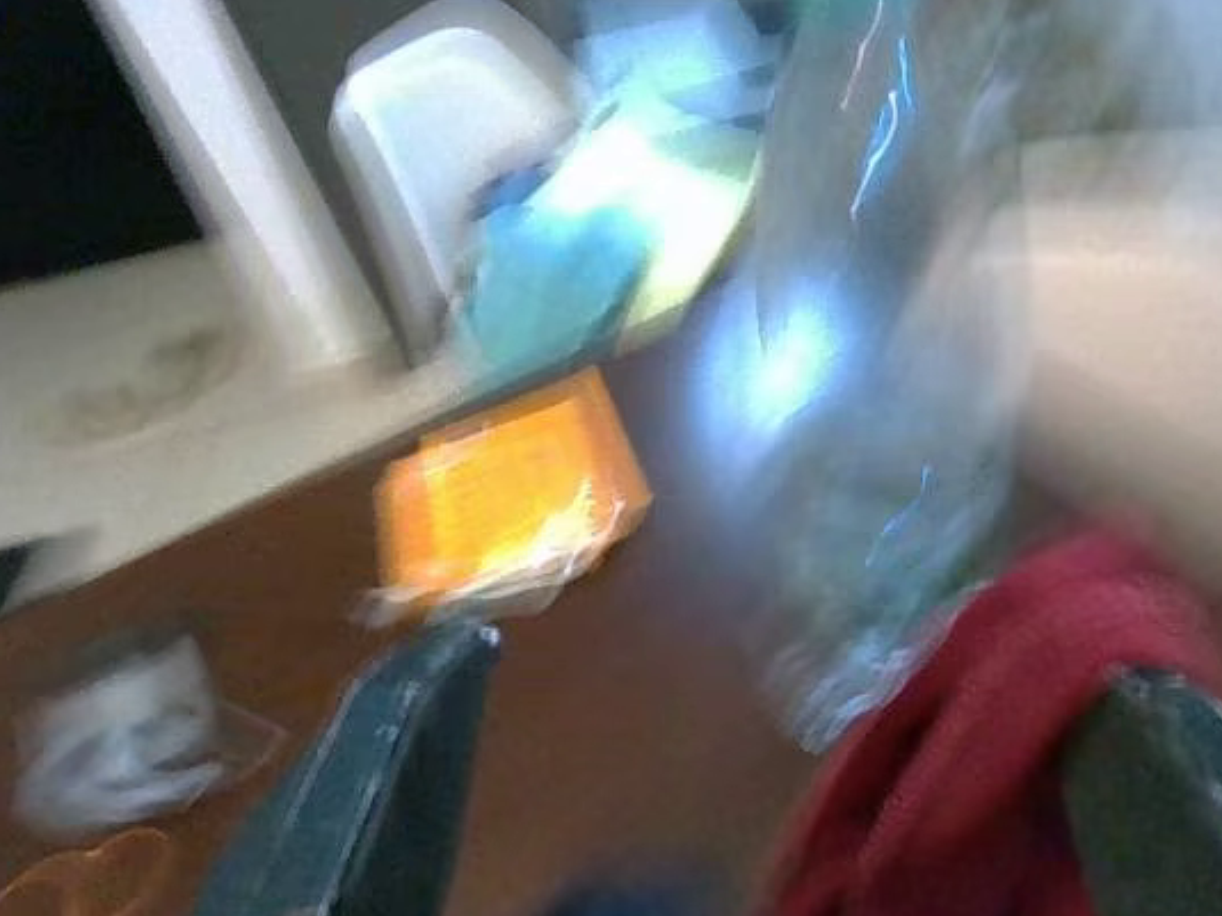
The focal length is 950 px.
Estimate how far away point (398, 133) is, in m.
1.01
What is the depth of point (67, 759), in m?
0.47
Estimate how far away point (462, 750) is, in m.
0.10
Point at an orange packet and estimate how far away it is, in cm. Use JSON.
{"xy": [505, 473], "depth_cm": 56.1}
